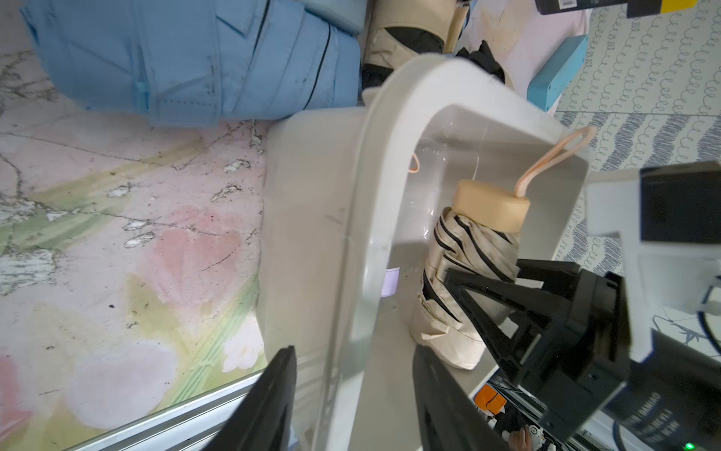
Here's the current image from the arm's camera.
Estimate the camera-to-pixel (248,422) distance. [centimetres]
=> 6.3 cm
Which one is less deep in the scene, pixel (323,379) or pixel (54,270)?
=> Pixel (323,379)
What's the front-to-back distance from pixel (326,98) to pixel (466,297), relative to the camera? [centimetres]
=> 2.8 cm
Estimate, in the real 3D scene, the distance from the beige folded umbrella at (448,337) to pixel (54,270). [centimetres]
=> 27.8 cm
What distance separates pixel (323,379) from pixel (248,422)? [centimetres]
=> 3.6 cm
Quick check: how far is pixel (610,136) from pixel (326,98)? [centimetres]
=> 69.6 cm
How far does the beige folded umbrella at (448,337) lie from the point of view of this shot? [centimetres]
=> 23.2 cm
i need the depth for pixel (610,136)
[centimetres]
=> 55.2 cm
